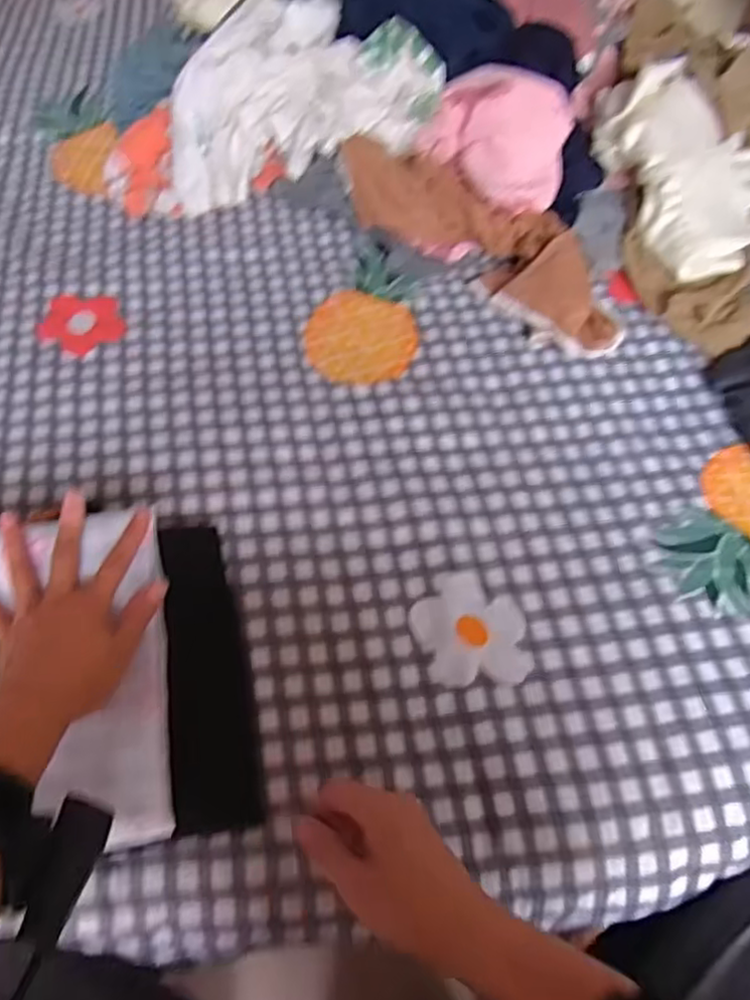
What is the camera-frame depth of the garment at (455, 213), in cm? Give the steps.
Edge pixels: (338, 159), (617, 324)
Actual size across the line of sight ≈ 36.3 cm
Size in pixels = √((617 − 338)² + (324 − 159)²) = 324 px
Focal length ≈ 660 px
Depth = focal length × actual size / size in pixels = 660 × 36.3 / 324 = 73.9 cm
